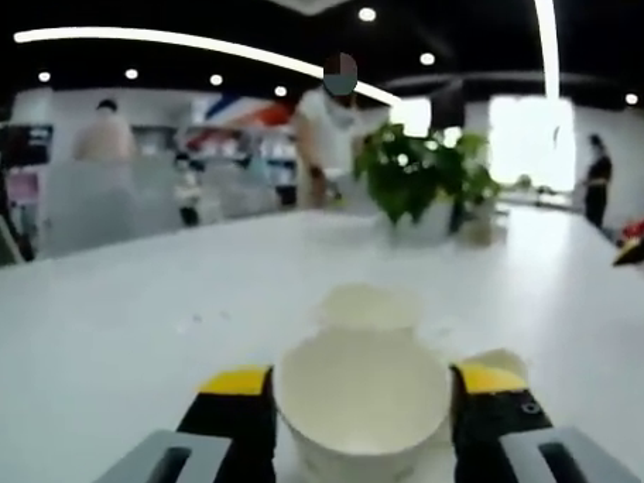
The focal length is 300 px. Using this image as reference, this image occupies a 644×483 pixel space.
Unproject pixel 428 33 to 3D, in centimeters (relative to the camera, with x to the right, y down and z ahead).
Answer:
(131.8, -275.4, 308.0)

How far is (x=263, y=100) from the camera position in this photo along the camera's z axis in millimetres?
5604

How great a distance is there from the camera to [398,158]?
652 mm

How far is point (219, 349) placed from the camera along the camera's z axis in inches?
11.04

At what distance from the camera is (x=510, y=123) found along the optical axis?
166.81 inches

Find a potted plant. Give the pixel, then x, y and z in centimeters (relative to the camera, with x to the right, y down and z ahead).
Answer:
[417, 168], at (21.1, -16.3, 63.6)

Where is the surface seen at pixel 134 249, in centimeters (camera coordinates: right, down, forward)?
(-49.0, 2.0, 67.4)

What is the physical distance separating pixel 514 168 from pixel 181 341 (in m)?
5.490

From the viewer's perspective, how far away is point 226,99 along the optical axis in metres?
5.063

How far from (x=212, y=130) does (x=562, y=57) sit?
5851 millimetres

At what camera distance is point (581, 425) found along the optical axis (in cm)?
12.8

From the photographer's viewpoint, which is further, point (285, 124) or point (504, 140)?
point (285, 124)

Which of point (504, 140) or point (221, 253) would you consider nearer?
point (221, 253)

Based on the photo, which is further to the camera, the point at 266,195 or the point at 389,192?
the point at 266,195

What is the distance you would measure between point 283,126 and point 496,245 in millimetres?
5989

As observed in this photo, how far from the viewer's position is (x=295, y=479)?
0.138 metres

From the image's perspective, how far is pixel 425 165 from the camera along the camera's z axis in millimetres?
612

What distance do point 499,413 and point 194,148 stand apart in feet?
17.867

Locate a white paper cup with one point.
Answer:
(360,437)
